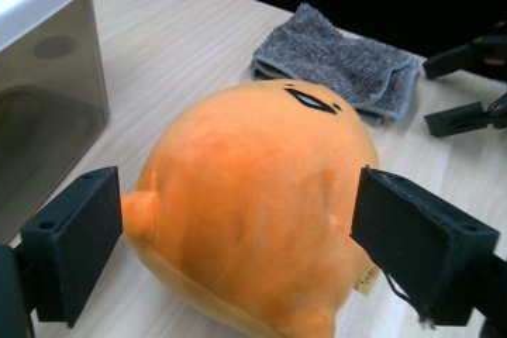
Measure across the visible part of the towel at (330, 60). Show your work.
Actual span ~ 15.2 cm
Edge pixels: (268, 35), (412, 93)
Span in the image = sqrt((412 - 268)**2 + (93 - 35)**2) = 155 px
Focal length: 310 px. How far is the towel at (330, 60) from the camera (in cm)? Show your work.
Depth = focal length * actual span / span in the image = 310 * 15.2 / 155 = 30.4 cm
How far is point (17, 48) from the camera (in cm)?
15.5
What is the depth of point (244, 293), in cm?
12.0
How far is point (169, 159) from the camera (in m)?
0.14
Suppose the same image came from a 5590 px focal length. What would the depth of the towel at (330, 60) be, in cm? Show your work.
Depth = focal length * actual span / span in the image = 5590 * 15.2 / 155 = 548.2 cm
